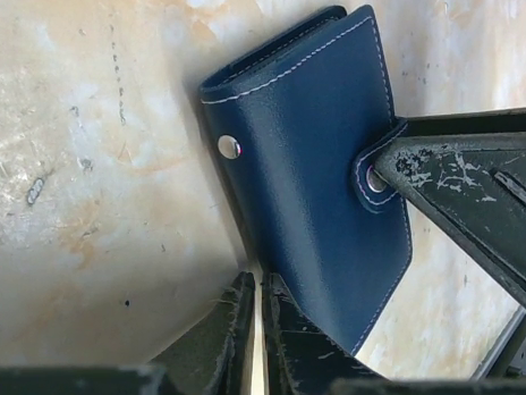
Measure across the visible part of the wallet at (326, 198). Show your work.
Real size ≈ 11.1 cm
Opposite edges: (280, 35), (366, 335)
Size in the image = √((366 - 280)² + (335 - 35)²) = 312 px
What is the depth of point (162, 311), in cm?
13.1
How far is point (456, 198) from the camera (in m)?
0.155
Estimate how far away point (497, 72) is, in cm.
29.9
